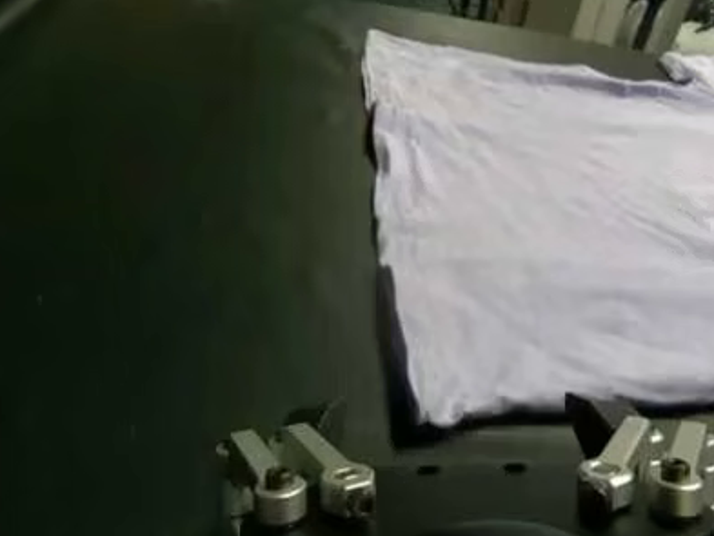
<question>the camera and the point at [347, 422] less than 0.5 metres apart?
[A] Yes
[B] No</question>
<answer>[A]</answer>
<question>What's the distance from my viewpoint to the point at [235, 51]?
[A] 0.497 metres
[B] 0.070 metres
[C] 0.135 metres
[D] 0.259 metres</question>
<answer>[A]</answer>
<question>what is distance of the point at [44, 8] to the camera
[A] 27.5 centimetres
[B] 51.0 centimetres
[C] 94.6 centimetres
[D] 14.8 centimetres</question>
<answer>[B]</answer>
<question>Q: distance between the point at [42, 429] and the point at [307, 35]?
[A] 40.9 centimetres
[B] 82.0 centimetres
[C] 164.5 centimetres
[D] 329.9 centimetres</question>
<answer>[A]</answer>
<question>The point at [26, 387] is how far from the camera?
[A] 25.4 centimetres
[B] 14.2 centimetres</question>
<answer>[A]</answer>
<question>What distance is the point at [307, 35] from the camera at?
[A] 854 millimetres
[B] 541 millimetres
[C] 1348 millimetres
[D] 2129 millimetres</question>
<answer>[B]</answer>
